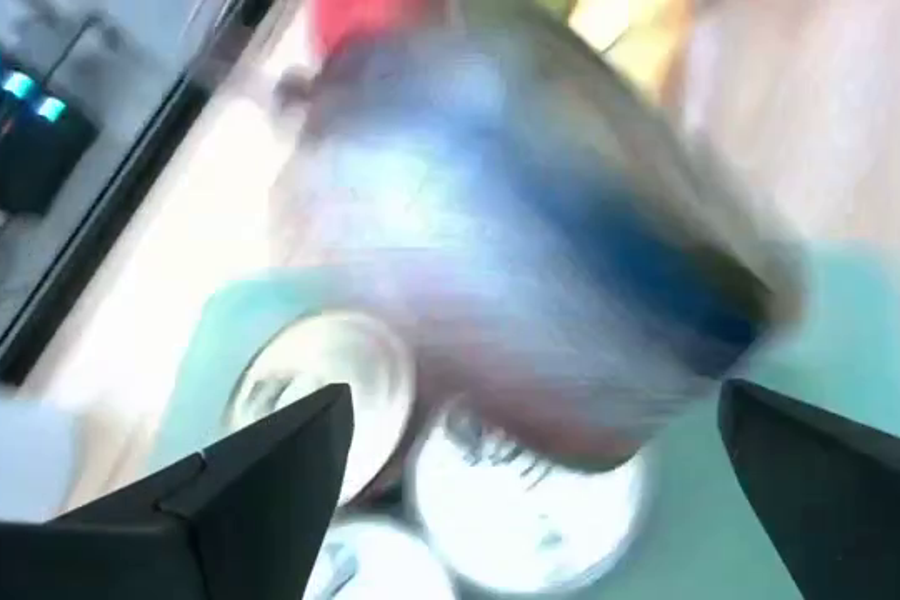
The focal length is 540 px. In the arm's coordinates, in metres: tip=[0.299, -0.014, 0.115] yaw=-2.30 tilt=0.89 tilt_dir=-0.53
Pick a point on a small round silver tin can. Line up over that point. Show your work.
Small round silver tin can: at (532, 524)
Spot straight below the gripper: (585, 493)
Gap right in the image ≈ -0.021 m
Gap up in the image ≈ -0.009 m
Image right, in the arm's axes = (cos(yaw), sin(yaw)) = (cos(-2.30), sin(-2.30)) = (-0.666, -0.746)
Image up, in the arm's axes = (-sin(yaw), cos(yaw)) = (0.746, -0.666)
Move = gap right × image right + gap up × image up = -0.021 × (-0.666, -0.746) + (-0.009) × (0.746, -0.666) = (0.007, 0.022) m
Goal = tip + move = (0.299, -0.014) + (0.007, 0.022) = (0.306, 0.008) m
Distance to move = √(0.007² + 0.022²) = 0.023 m
Already lined up (within 0.02 m)? 0.023 ≥ 0.02, so no
